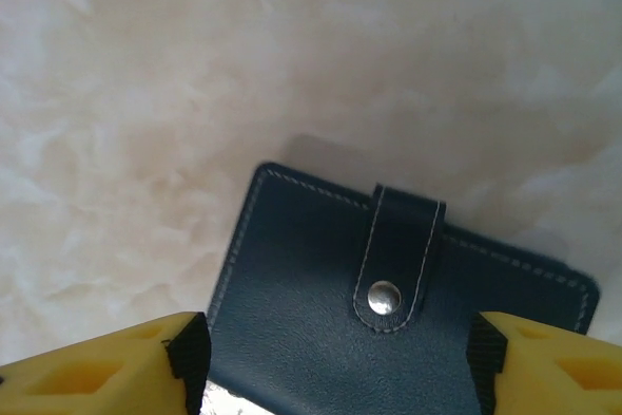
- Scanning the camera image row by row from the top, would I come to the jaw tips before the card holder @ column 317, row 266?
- No.
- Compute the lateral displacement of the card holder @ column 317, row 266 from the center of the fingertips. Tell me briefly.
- 0.7 cm left or so.
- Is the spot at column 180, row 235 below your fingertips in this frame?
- No.
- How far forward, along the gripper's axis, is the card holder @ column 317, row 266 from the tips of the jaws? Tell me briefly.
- 3.4 cm along the approach axis.
